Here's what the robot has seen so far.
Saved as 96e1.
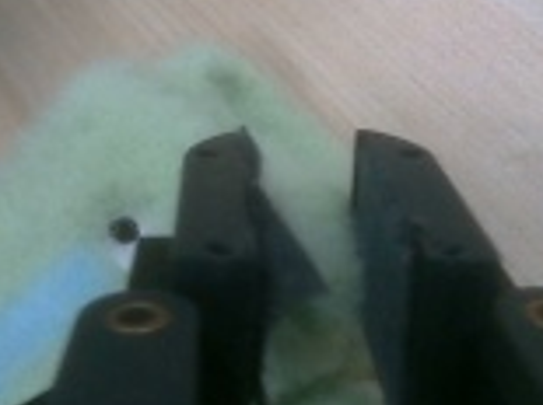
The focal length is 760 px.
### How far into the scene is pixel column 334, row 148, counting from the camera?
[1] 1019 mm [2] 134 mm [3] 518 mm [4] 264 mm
2

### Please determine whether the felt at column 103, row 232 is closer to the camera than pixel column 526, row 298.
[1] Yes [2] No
2

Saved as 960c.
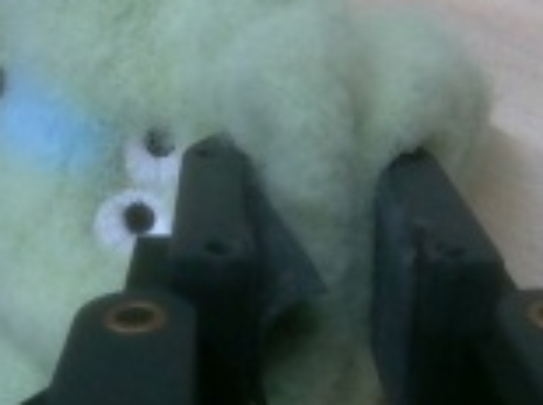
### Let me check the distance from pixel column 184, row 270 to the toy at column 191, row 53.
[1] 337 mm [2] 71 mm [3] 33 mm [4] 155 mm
3

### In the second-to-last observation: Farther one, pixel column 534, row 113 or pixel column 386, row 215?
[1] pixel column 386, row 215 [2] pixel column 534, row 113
2

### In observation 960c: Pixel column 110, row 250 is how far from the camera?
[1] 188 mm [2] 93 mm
2

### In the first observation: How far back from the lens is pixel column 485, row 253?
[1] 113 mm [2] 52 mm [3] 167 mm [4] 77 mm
4

